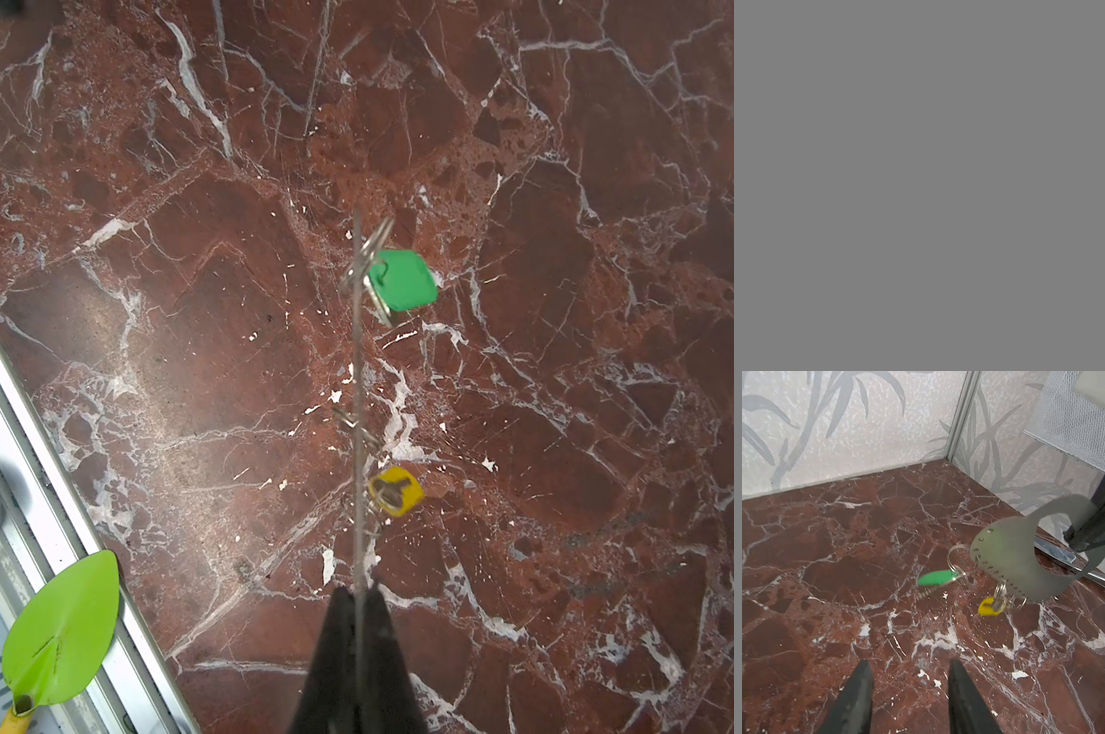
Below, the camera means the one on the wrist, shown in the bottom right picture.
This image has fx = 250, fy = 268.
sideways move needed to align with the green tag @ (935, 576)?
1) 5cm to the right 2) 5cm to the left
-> 1
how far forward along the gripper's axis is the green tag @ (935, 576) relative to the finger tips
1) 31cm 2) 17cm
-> 1
